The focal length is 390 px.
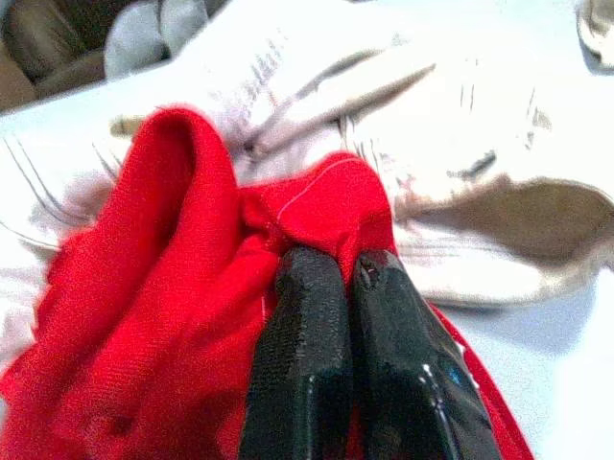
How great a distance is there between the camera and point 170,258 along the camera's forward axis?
99 millimetres

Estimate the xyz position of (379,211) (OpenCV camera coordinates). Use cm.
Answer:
(1.6, -0.4, 9.4)

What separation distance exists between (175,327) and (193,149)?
46mm

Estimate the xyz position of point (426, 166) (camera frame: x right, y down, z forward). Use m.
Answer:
(0.070, -0.039, 0.238)

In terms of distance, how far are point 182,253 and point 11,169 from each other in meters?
0.194

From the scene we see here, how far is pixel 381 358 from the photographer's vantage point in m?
0.060

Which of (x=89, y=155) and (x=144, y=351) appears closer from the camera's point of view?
(x=144, y=351)

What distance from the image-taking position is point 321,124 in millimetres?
288

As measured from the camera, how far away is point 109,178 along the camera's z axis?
0.223 m

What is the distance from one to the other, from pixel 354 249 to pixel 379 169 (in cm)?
17.7

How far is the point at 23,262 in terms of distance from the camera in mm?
233

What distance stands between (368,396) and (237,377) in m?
0.032

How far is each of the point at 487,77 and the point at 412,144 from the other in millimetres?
65

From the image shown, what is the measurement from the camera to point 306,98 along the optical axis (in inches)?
11.30

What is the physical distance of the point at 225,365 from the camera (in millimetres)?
84

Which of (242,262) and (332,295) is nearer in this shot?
(332,295)

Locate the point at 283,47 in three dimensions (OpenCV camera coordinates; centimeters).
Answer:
(-2.0, -13.1, 28.0)

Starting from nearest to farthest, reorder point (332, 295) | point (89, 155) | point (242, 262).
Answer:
point (332, 295) < point (242, 262) < point (89, 155)

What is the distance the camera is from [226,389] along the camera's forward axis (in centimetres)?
8.1

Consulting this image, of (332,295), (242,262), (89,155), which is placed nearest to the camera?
(332,295)

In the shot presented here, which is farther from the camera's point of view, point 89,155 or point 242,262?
point 89,155

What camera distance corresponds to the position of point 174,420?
84 mm

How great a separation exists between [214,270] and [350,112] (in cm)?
21.7
